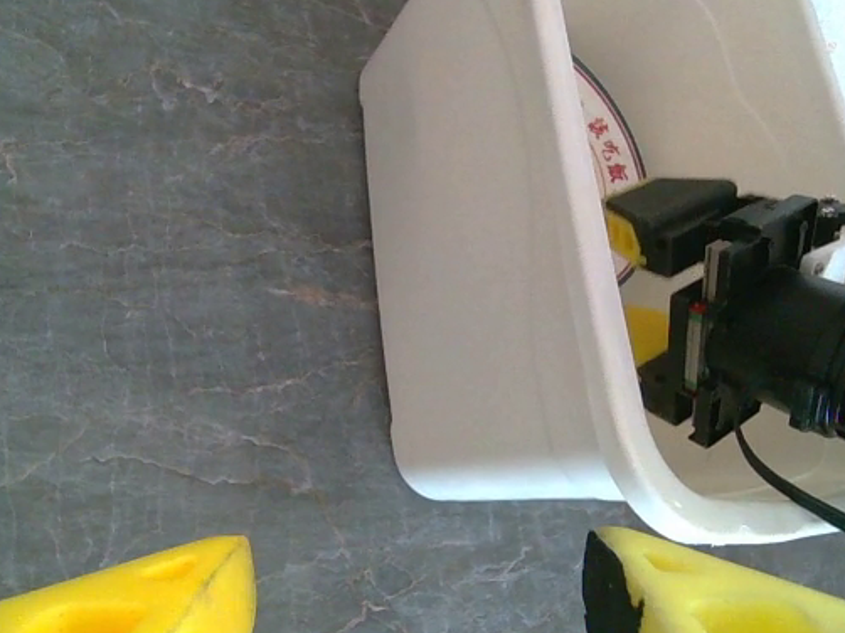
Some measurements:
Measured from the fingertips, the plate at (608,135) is 17 in away.
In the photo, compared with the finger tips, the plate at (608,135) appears higher.
